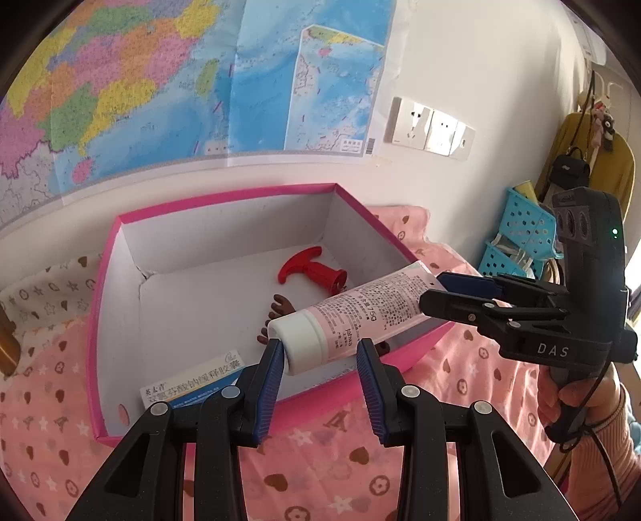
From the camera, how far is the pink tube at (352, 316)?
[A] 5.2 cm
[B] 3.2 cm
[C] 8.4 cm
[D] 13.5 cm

D

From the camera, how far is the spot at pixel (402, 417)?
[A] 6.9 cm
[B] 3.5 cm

A

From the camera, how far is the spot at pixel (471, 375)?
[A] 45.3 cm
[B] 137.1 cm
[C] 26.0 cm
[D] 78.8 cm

C

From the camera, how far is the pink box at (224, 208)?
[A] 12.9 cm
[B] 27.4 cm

B

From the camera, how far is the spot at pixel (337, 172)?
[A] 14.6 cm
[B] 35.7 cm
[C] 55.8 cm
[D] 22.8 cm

B

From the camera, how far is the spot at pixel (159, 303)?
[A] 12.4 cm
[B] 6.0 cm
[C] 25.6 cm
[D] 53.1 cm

C

